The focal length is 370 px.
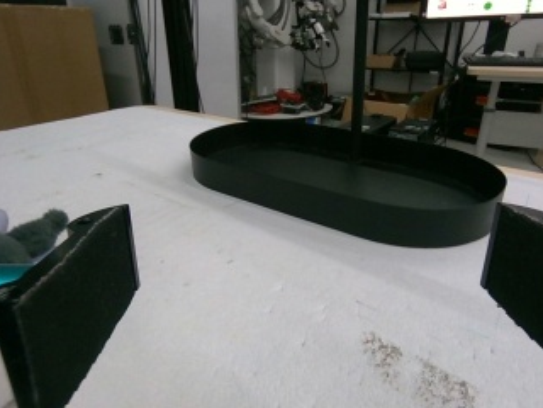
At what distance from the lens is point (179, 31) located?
1.398 meters

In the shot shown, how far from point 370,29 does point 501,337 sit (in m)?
3.314

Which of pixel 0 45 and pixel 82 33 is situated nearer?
pixel 0 45

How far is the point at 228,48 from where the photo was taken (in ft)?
8.641

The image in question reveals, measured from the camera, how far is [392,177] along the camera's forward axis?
1.173 feet

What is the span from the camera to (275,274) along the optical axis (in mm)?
225

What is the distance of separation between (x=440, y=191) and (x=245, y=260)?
0.196m

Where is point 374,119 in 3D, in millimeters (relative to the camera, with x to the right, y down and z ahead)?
(504, -413, 1812)

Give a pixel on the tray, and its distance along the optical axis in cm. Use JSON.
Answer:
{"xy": [352, 182], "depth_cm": 34.9}

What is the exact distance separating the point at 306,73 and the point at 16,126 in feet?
8.361

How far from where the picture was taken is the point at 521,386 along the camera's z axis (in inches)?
6.00

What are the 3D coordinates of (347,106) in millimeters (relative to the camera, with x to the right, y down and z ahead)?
(566, -732, 2767)

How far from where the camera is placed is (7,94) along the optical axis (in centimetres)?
168.4

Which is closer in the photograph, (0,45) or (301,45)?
(0,45)

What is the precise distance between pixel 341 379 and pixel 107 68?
8.465ft

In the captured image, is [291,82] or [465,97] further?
[291,82]

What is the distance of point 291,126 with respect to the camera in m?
0.440

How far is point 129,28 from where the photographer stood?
6.836 ft
